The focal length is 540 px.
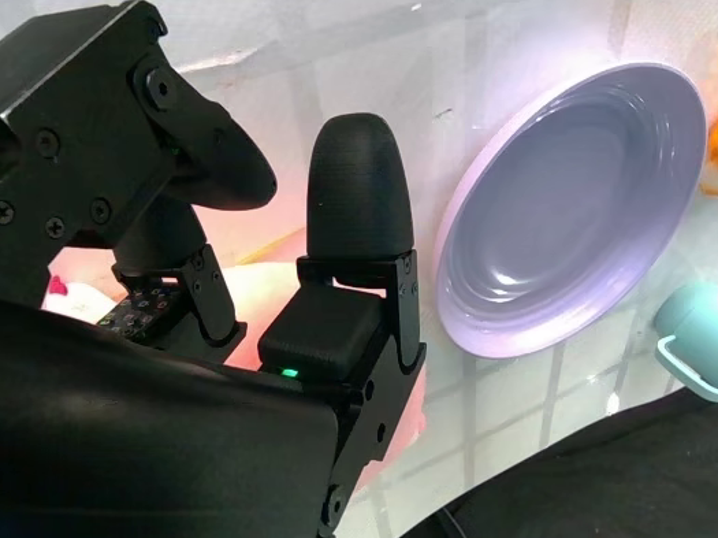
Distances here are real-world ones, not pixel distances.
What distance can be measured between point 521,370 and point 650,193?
0.547ft

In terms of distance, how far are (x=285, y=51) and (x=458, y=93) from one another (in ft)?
0.308

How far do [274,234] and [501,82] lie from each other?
13.9cm

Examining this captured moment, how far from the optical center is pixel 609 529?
831 mm

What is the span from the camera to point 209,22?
20.4 cm

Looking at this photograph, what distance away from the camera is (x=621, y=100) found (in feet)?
0.999

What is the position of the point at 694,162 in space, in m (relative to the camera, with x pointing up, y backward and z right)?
(0.067, -0.341, 0.210)

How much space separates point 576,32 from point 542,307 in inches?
7.13

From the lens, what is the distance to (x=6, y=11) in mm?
173

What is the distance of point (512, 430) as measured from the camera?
1.619ft

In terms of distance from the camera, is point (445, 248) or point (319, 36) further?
point (445, 248)

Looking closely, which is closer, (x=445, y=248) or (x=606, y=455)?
(x=445, y=248)

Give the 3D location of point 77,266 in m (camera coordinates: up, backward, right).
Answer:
(0.001, -0.221, -0.117)

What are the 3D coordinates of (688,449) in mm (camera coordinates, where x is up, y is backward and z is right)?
(-310, -915, 566)

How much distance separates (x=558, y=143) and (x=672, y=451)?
2.706 feet

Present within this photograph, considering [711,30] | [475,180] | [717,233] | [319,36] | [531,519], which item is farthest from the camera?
[531,519]

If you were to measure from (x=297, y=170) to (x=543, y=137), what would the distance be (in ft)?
0.478

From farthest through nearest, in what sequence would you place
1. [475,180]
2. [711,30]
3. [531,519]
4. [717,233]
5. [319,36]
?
[531,519] > [717,233] > [711,30] > [475,180] > [319,36]

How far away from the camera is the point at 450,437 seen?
1.478 feet

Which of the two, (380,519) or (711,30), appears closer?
(711,30)

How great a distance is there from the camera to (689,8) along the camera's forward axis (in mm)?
314

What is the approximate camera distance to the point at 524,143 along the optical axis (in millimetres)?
302

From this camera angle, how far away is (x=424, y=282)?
331 millimetres
